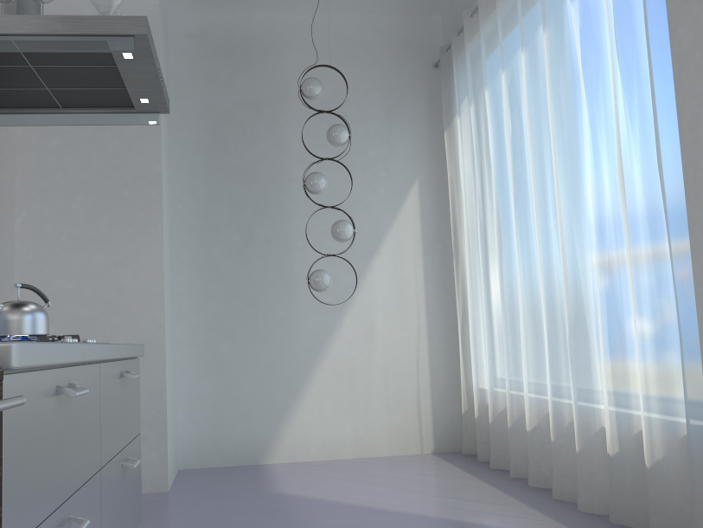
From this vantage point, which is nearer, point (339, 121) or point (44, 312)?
point (44, 312)

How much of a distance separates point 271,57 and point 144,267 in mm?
2142

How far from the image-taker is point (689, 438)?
2847 millimetres

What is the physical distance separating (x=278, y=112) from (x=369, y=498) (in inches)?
122

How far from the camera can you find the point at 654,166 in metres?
3.16

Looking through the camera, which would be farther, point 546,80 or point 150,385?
point 150,385

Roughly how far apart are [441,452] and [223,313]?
197cm

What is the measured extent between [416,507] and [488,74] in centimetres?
270

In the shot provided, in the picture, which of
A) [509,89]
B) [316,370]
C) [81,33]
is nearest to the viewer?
[81,33]

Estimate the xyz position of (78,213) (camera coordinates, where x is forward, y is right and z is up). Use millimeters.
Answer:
(4864, -1751, 324)

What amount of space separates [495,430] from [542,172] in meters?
1.79

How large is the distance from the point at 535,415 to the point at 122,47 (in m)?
2.97

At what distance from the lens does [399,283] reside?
6010mm

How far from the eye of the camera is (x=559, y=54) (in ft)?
12.8

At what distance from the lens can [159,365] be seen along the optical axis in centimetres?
484

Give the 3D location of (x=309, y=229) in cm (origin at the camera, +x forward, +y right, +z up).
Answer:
(595, -33, 27)

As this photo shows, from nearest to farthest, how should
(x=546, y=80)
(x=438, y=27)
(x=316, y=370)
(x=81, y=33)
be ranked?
(x=81, y=33) < (x=546, y=80) < (x=316, y=370) < (x=438, y=27)

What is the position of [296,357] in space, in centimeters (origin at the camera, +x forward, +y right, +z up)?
(583, -42, -71)

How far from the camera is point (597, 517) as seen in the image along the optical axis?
3.69 m

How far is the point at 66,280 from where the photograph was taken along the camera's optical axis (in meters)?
4.81

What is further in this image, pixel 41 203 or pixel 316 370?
pixel 316 370

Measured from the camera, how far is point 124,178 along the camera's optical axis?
4.93m

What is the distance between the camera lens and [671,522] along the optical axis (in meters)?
3.07
